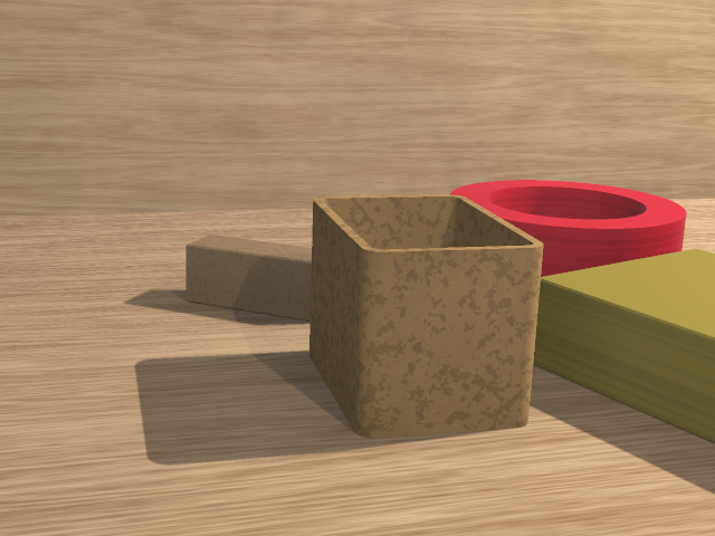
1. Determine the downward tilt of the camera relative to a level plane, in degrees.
15 degrees
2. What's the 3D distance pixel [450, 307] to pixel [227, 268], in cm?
16 cm
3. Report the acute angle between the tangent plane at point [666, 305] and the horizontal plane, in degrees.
0 degrees
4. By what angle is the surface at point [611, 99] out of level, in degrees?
90 degrees
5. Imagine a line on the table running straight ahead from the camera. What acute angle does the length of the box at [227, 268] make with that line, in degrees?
69 degrees
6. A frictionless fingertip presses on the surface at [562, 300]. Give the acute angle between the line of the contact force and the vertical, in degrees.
90 degrees
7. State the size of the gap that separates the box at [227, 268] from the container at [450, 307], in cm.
3 cm
